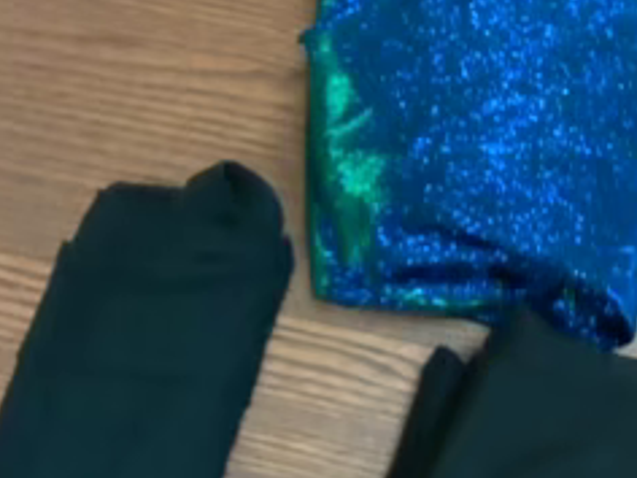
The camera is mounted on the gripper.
**between point (20, 112) and point (417, 109) which is further from camera**
Point (20, 112).

**In three-dimensional space, how far apart are point (233, 338) and point (20, 112)? No need to be exact. Write numbers in words.**
Seventeen centimetres.

**Going by depth from the camera, is point (273, 139) the nearer one relative to point (557, 284)? Reply YES or NO.**
NO.

**Checking: how far is point (114, 274) from my camera right now? No need to be exact. Write numbers in words.**
Thirty-nine centimetres.

**distance camera point (233, 338)
No need to be exact. Write numbers in words.**
Thirty-nine centimetres.

